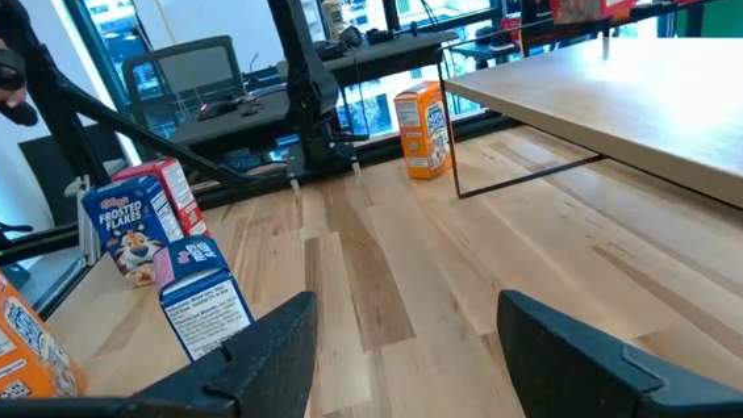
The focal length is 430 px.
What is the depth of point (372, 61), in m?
1.070
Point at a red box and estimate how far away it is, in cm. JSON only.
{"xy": [163, 168], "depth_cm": 53.2}
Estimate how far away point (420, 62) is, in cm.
110.3
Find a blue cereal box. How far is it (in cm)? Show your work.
Pixel: (201, 300)
Edge pixels: (165, 311), (232, 277)
Size in pixels = √((232 − 165)² + (311 − 277)²) = 75 px
Actual size ≈ 3.9 cm
Distance from the camera = focal length × actual size ÷ size in pixels = 430 × 3.9 ÷ 75 = 22.4 cm
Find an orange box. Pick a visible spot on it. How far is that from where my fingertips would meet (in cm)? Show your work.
Where the fingertips would meet: pixel (413, 307), depth ≈ 10.9 cm
Orange box: pixel (418, 103), depth ≈ 57.3 cm
Forward = object depth − fingertip depth = 57.3 − 10.9 = 46.4 cm
Right of the fingertips ≈ 5.2 cm
Down from the fingertips ≈ -19.5 cm
Total distance = √(forward² + right² + down²) = √(46.4² + 5.2² + (-19.5)²) = 50.6 cm
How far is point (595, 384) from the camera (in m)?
0.066
